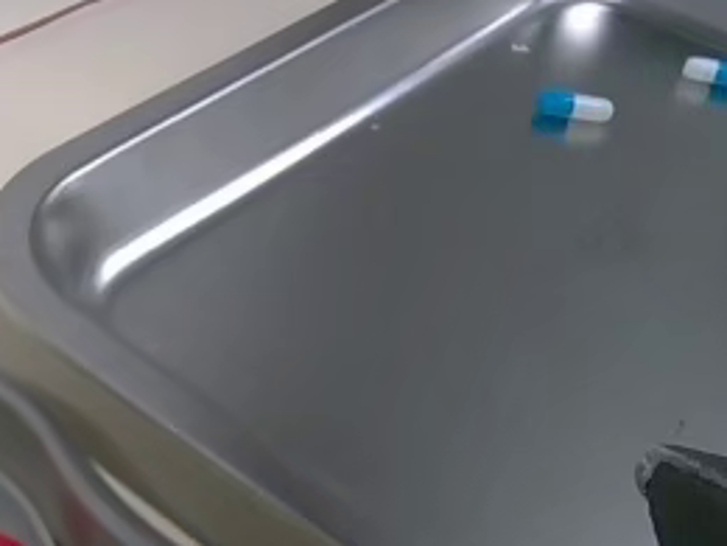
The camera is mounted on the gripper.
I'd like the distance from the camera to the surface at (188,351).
10.0 in.

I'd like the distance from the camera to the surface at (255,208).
11.9 in.

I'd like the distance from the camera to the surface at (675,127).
14.4 in.

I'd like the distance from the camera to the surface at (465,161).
13.2 in.

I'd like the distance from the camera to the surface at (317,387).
9.9 in.

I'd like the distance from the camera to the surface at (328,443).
9.4 in.

